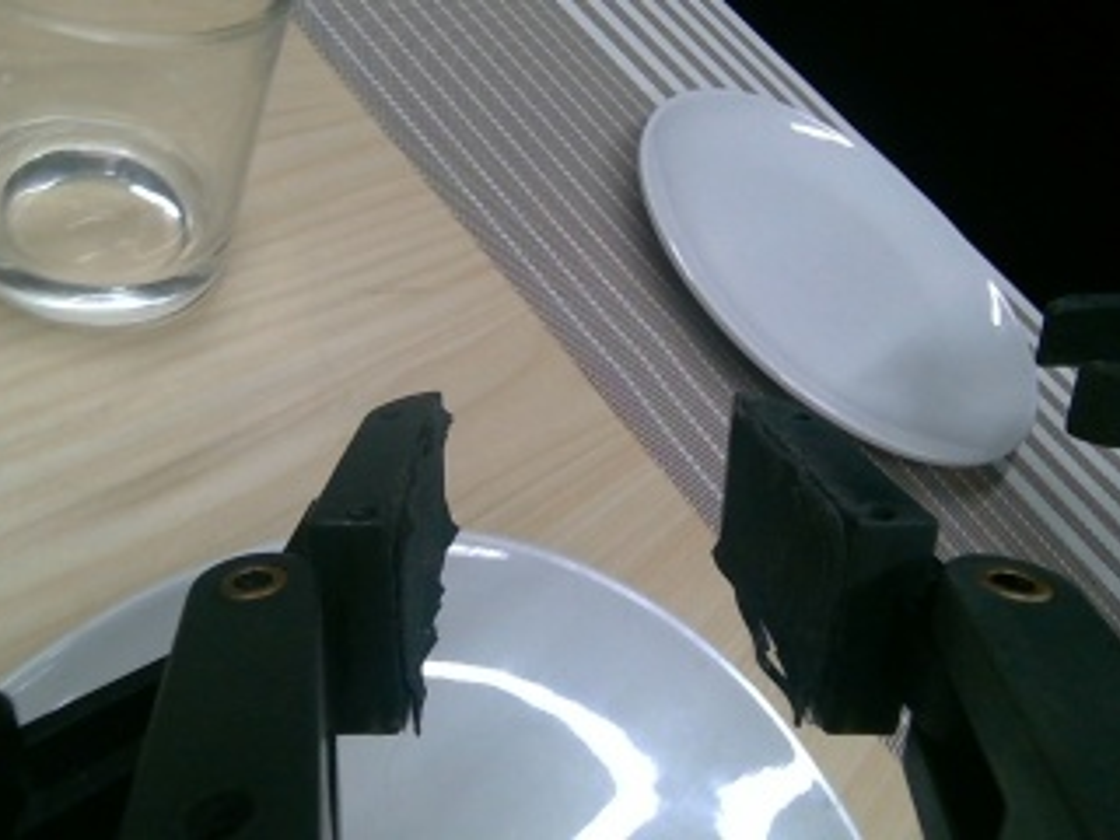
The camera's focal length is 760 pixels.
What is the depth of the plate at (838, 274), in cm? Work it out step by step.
Actual size ≈ 19.8 cm
Opposite edges: (659, 110), (1016, 445)
Apparent size = sqrt((1016 - 659)^2 + (445 - 110)^2) = 490 px
Distance = focal length * actual size / apparent size = 760 * 19.8 / 490 = 30.7 cm
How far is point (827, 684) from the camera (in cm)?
7.5
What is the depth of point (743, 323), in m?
0.273
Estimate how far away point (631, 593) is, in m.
0.178
